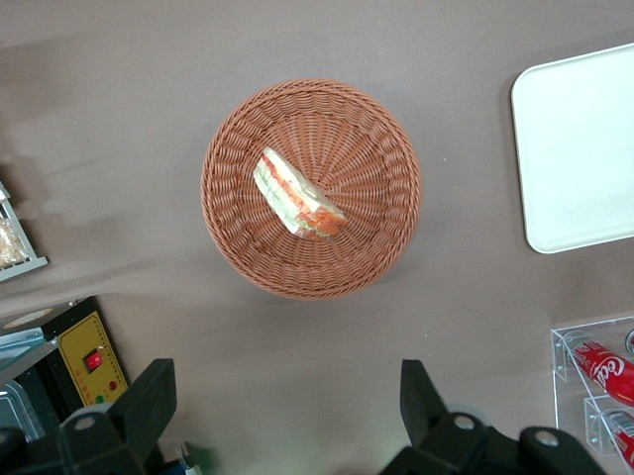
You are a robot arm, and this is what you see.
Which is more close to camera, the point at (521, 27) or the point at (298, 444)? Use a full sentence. Of the point at (521, 27) and the point at (298, 444), nearest the camera position is the point at (521, 27).
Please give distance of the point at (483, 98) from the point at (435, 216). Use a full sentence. Measured point to point, the point at (483, 98) and the point at (435, 216) are 17.6 cm apart.
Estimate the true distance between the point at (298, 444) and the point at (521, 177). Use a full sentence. The point at (298, 444) and the point at (521, 177) are 56.6 cm apart.
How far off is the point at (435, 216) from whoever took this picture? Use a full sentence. Looking through the camera, the point at (435, 216) is about 57.1 cm away.
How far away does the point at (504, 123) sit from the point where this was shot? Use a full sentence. The distance between the lens and the point at (504, 123) is 53.9 cm.
